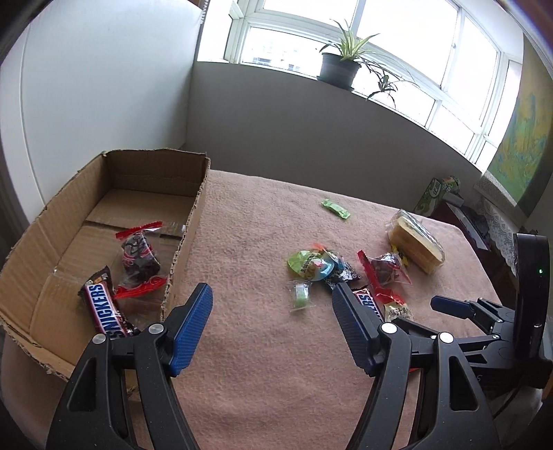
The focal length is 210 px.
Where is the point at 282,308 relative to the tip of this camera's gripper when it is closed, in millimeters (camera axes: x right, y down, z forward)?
(9, 39, 60)

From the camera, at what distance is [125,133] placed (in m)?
0.331

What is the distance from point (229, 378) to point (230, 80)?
0.771 meters

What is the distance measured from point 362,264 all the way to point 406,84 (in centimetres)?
172.3

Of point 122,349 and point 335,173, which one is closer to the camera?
point 122,349

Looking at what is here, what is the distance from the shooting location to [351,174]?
81.9cm

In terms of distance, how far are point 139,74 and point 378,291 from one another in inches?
22.15

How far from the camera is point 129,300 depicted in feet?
0.477

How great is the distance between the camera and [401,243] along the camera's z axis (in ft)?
0.935

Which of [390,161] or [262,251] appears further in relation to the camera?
[390,161]

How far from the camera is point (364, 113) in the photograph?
2.126 feet

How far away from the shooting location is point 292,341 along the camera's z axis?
165mm

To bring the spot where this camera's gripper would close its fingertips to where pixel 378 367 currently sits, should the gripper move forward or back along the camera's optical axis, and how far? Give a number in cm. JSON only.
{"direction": "back", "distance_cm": 7.3}

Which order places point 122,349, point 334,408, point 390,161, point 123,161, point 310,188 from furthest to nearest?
point 390,161 → point 310,188 → point 123,161 → point 334,408 → point 122,349

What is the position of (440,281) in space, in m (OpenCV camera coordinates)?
(0.281, 0.086, 0.266)

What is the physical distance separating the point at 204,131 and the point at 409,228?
0.721m

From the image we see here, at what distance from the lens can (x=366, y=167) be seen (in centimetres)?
79.6

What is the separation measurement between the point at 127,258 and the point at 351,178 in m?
0.853

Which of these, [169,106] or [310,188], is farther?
[169,106]

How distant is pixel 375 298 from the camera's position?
0.655ft

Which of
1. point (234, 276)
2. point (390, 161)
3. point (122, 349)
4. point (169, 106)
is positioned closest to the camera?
point (122, 349)

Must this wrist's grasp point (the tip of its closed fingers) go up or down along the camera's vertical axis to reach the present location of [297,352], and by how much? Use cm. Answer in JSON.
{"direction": "down", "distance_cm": 6.9}

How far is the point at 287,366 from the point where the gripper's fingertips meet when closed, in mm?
79

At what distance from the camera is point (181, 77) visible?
0.493 meters

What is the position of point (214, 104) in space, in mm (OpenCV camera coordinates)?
(-203, -441, 633)

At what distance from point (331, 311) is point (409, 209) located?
3.288ft

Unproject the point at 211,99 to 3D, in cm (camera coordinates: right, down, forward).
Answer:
(-21.3, -45.4, 62.2)
